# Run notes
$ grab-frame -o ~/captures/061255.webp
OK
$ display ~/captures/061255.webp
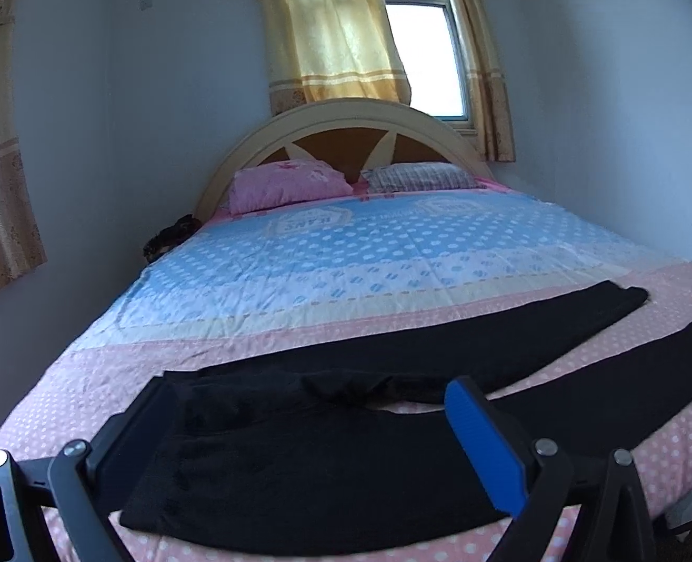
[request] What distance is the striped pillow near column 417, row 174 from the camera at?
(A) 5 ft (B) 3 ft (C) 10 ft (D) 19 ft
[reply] A
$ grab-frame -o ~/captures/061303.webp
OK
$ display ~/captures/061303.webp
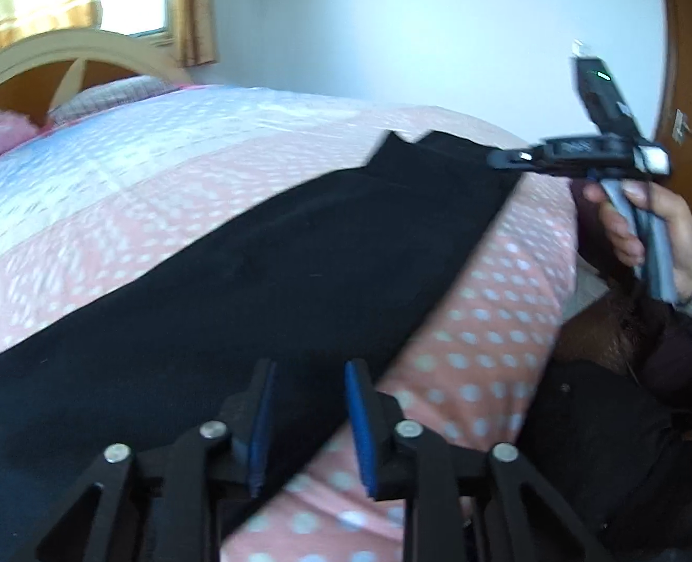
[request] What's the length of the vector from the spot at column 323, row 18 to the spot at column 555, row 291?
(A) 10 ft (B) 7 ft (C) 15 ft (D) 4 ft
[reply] B
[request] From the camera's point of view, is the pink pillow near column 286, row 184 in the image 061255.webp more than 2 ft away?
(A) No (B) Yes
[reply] B
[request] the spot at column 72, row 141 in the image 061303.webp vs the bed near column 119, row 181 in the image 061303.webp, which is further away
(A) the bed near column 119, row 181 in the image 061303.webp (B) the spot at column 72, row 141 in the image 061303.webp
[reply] B
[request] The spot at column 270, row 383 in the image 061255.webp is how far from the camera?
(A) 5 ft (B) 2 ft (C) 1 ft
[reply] C
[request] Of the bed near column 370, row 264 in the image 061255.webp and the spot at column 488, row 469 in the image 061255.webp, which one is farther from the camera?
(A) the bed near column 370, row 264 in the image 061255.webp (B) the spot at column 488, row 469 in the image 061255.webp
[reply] A
